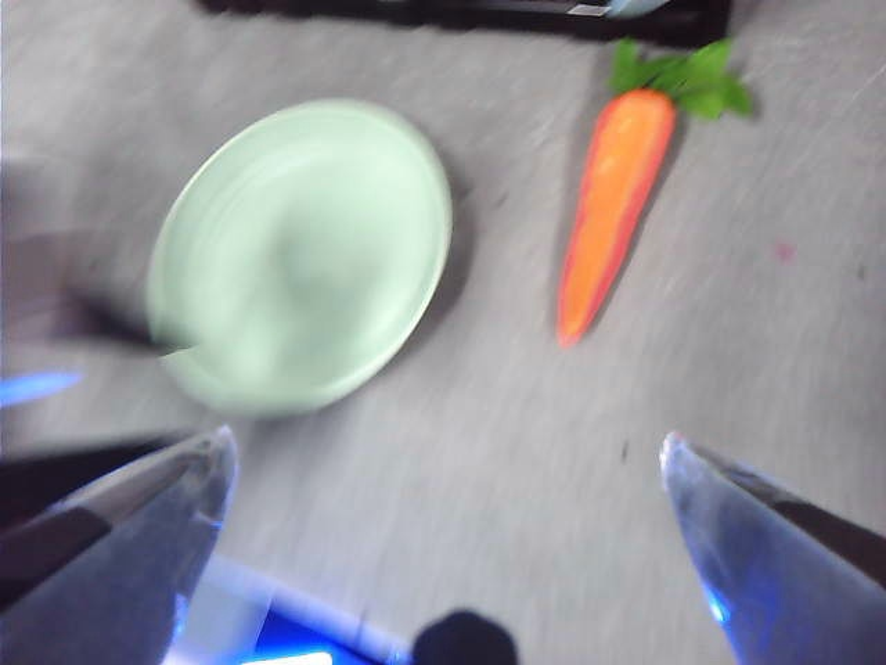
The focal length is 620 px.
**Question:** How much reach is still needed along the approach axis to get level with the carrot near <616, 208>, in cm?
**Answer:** Still 22.4 centimeters.

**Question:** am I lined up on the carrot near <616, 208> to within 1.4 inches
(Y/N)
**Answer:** N

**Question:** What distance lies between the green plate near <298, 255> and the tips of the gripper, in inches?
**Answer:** It's 12.0 inches.

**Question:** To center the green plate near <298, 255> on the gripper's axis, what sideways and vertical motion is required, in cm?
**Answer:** It's 10.2 centimeters to the left and 3.1 centimeters down in the gripper's frame.

